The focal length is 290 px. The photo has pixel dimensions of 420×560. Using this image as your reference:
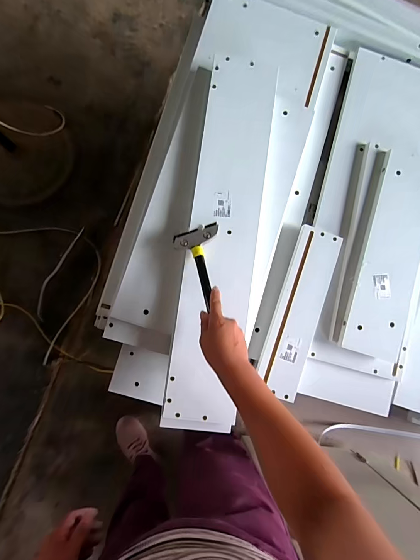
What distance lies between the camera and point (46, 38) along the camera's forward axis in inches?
47.42

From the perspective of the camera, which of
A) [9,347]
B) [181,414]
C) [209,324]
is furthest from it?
[9,347]

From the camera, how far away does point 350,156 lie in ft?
2.391

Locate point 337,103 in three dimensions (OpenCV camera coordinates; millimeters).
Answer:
(330, -455, 761)

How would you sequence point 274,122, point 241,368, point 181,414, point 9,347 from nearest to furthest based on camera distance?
point 241,368, point 181,414, point 274,122, point 9,347

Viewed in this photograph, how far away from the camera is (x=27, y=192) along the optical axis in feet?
3.699

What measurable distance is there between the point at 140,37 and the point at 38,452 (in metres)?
1.721

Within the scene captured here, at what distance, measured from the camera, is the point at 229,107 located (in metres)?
0.651

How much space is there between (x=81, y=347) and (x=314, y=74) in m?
1.154

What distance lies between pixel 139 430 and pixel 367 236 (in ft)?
3.262

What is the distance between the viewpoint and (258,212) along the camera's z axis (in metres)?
0.643

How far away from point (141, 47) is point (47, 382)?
141.4 cm

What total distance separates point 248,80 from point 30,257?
38.34 inches

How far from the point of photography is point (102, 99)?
1228 millimetres

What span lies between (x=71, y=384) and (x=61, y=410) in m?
0.105

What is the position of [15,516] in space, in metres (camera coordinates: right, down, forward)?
(-0.708, 0.861, 1.071)

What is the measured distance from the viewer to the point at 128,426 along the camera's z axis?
1094 millimetres

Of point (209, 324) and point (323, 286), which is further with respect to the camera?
point (323, 286)

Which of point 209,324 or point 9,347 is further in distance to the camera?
point 9,347

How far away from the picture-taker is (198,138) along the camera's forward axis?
2.118 ft

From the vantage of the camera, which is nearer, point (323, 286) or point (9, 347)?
point (323, 286)

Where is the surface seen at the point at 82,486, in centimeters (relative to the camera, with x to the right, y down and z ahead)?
(-48.0, 77.8, 111.0)

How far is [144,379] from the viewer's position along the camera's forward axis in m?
0.740
